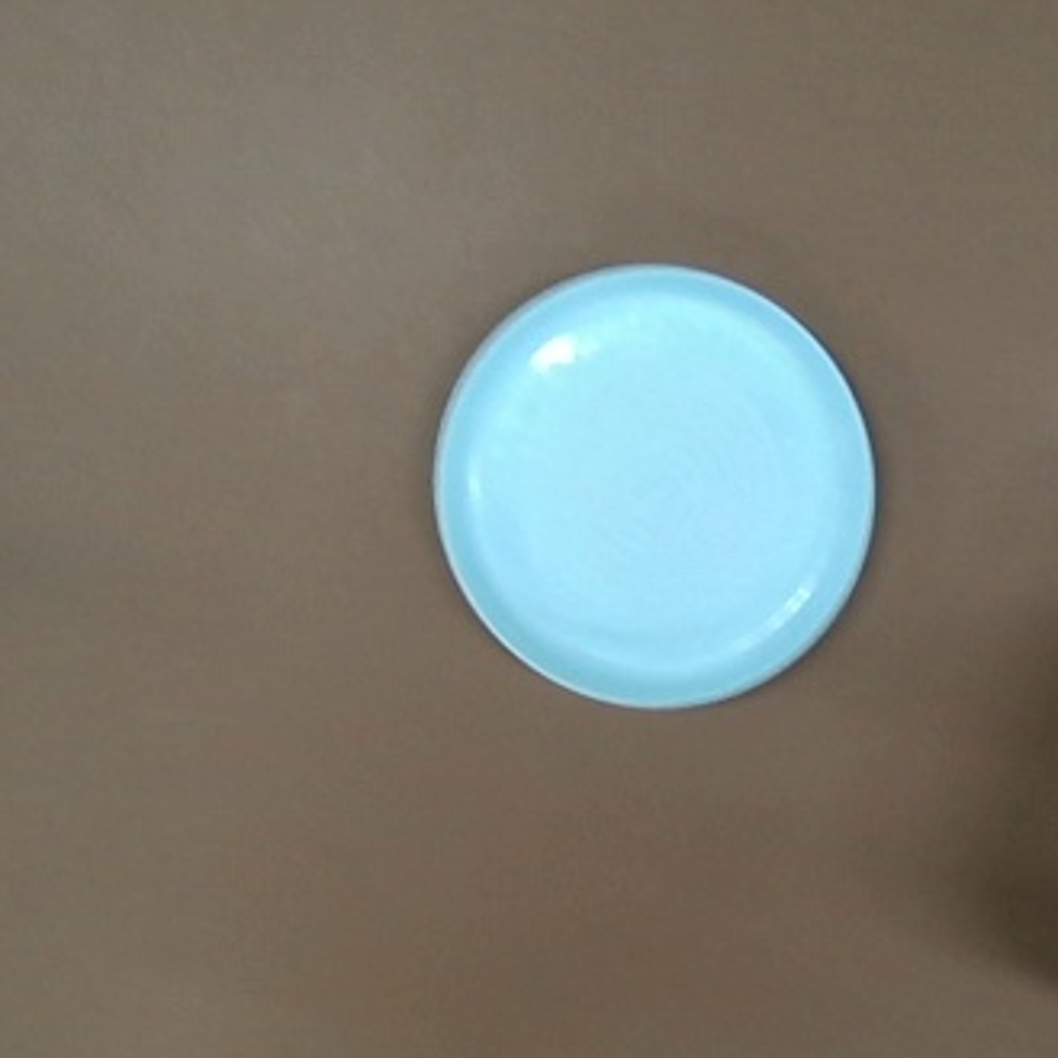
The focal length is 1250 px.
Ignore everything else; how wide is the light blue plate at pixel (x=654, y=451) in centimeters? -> 18.8 centimeters.
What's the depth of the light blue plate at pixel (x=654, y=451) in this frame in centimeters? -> 54.3 centimeters.
